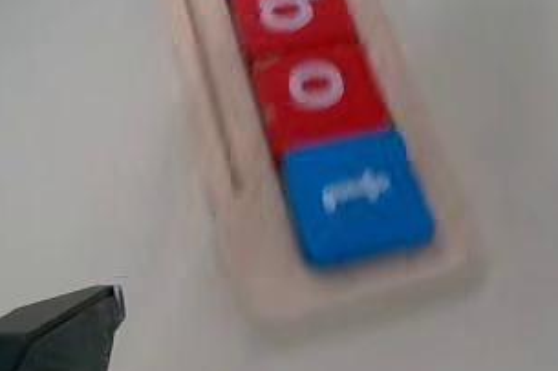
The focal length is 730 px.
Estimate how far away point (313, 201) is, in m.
0.18
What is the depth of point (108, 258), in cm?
19.0
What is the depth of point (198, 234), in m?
0.19
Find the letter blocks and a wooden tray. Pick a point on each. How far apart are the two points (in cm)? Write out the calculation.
Letter blocks: pixel (299, 42), depth: about 20.4 cm
Wooden tray: pixel (244, 231), depth: about 18.8 cm
Difference across the image: about 5.5 cm
Depth difference = 20.4 - 18.8 = 1.6 cm
Distance = sqrt(difference across the image^2 + depth difference^2) = sqrt(5.5^2 + 1.6^2) = 5.7 cm
